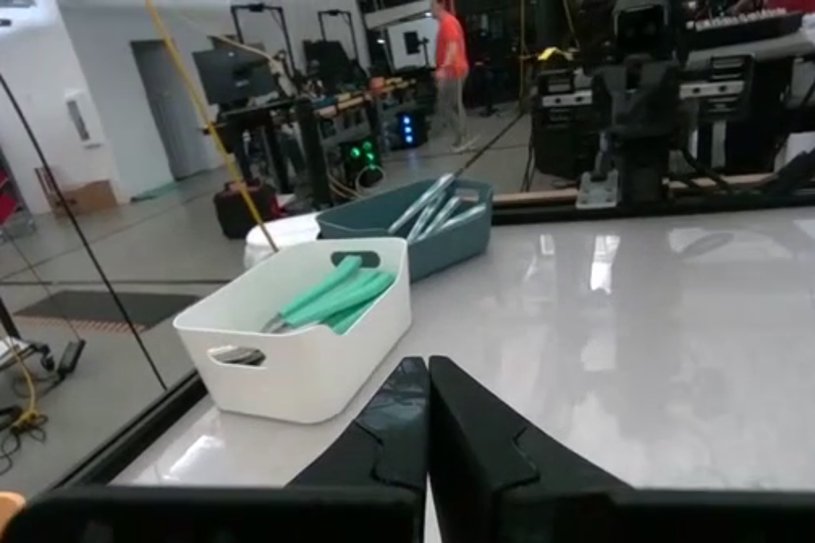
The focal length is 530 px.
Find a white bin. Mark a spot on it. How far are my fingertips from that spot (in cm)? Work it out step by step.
Where the fingertips would meet: at (425, 387), depth ~ 11.0 cm
White bin: at (298, 388), depth ~ 38.4 cm
Ahead = object depth - fingertip depth = 38.4 - 11.0 = 27.4 cm
Right of the fingertips ~ -6.7 cm
Down from the fingertips ~ 4.9 cm
Total distance = sqrt(ahead**2 + right**2 + down**2) = sqrt(27.4**2 + (-6.7)**2 + 4.9**2) = 28.6 cm
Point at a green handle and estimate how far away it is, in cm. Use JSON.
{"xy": [348, 265], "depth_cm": 52.0}
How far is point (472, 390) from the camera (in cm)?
8.7
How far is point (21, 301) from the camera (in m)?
3.501
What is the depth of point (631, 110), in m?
0.454
